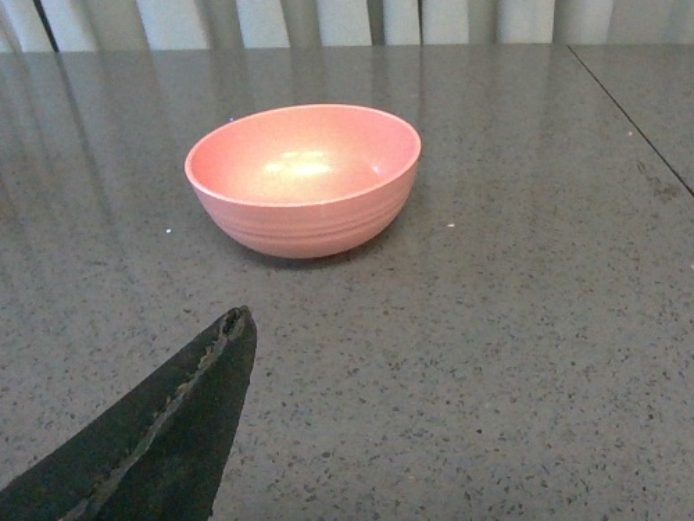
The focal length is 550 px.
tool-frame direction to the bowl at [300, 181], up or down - down
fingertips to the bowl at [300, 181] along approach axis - 264 millimeters
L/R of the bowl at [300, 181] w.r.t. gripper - left
